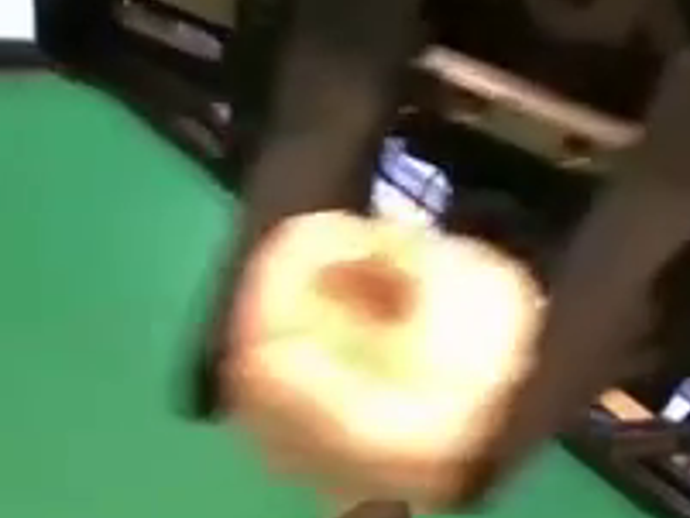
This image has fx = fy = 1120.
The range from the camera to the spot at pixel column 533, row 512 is 71 centimetres.
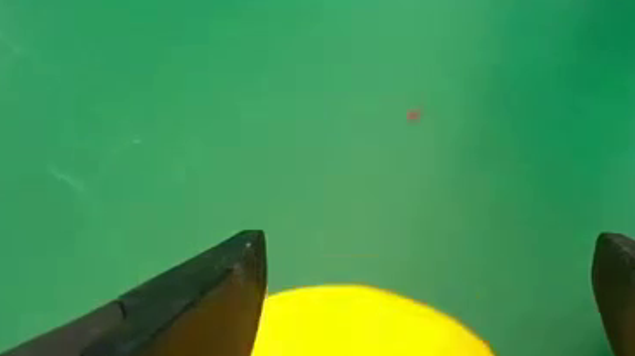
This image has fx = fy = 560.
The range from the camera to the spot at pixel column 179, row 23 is 24 centimetres.
